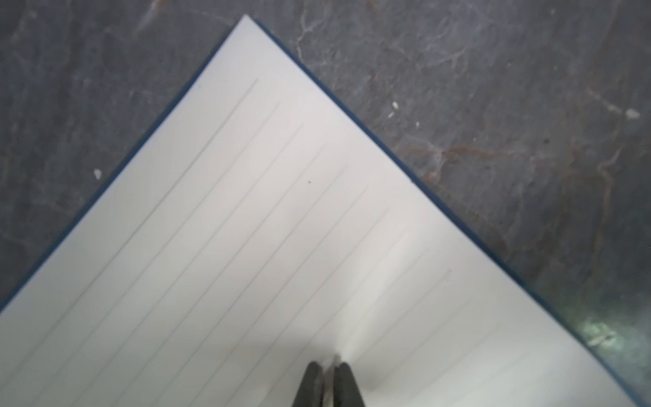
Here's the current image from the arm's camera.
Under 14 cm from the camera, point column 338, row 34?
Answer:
yes
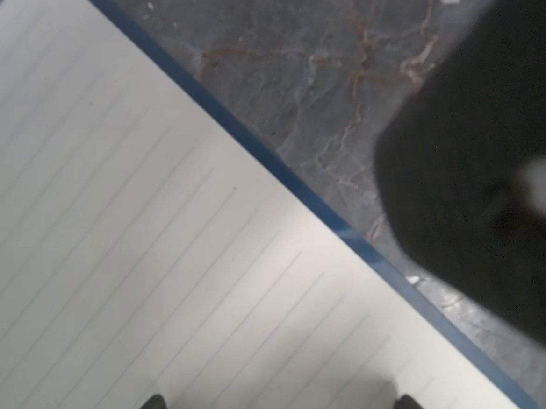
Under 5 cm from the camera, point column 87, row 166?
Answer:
no
